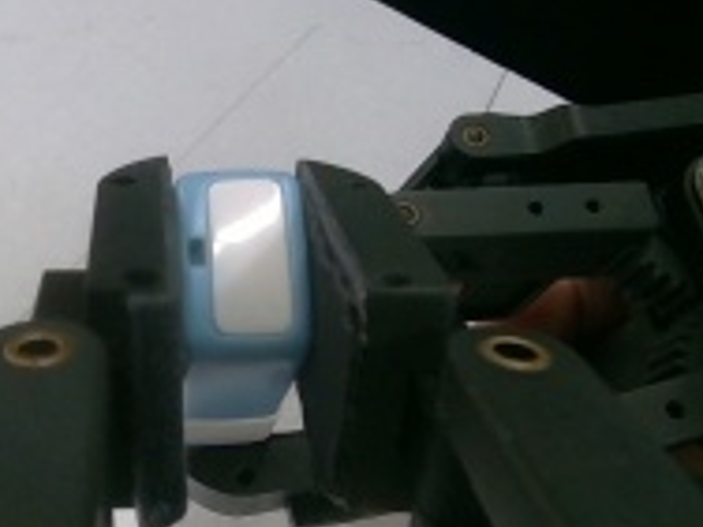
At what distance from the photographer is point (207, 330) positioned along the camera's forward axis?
0.324 ft

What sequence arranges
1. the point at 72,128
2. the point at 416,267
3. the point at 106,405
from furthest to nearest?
the point at 72,128 → the point at 416,267 → the point at 106,405

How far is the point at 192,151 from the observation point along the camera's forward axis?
0.994 ft

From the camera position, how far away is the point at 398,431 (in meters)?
0.093

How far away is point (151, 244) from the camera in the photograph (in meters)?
0.091

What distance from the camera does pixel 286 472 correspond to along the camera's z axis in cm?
13.1

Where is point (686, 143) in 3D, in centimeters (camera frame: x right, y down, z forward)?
(5.9, -2.2, 16.6)

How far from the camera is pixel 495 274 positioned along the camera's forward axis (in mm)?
166

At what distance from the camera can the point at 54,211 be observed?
251 mm

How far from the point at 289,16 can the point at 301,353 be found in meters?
0.335

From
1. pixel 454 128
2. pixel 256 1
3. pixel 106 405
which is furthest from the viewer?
pixel 256 1

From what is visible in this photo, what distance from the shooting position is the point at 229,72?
350mm

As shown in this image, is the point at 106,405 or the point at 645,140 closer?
the point at 106,405

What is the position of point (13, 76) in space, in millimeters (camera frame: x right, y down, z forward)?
(-124, -70, 286)

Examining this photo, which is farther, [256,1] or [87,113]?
[256,1]

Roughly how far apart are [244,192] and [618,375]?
10.0cm

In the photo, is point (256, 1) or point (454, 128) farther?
point (256, 1)

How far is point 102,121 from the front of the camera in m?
0.291

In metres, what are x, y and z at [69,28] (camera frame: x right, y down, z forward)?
(-0.115, -0.097, 0.322)

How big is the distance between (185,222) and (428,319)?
36 millimetres

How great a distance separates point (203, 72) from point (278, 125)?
0.129 ft

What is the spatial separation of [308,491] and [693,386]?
2.56 inches

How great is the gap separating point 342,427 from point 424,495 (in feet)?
0.037
